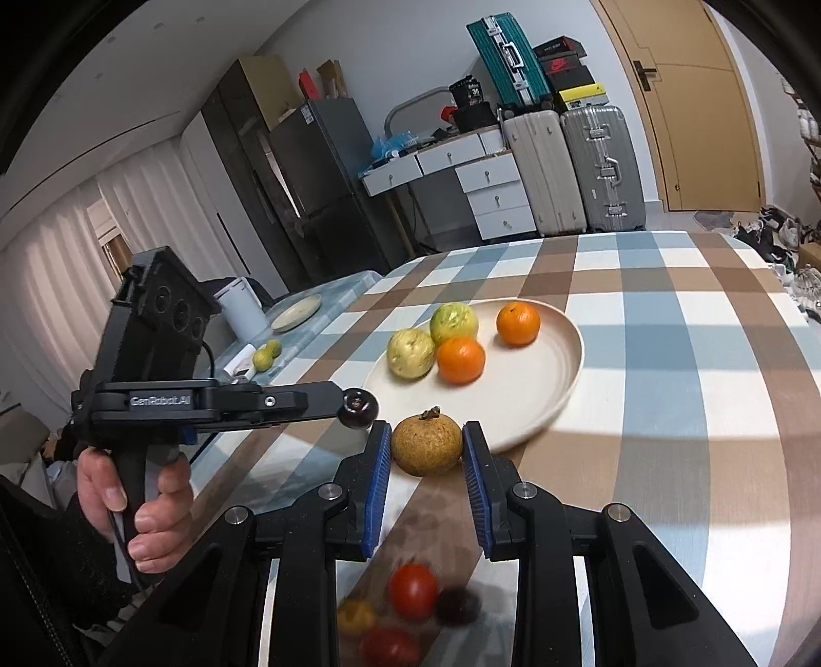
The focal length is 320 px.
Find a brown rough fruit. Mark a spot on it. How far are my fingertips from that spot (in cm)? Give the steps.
Where the fingertips would meet: at (427, 441), depth ≈ 12.9 cm
Brown rough fruit: at (426, 443), depth ≈ 13.0 cm
Ahead = object depth - fingertip depth = 13.0 - 12.9 = 0.1 cm
Right of the fingertips ≈ -0.1 cm
Down from the fingertips ≈ 0.1 cm
Total distance = √(ahead² + right² + down²) = √(0.1² + (-0.1)² + 0.1²) = 0.2 cm
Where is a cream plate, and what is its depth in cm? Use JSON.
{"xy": [303, 309], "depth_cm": 118.0}
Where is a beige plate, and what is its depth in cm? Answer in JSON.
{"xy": [523, 388], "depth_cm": 29.9}
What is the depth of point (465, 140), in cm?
176.2
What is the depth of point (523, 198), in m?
1.841
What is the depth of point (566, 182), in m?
1.603
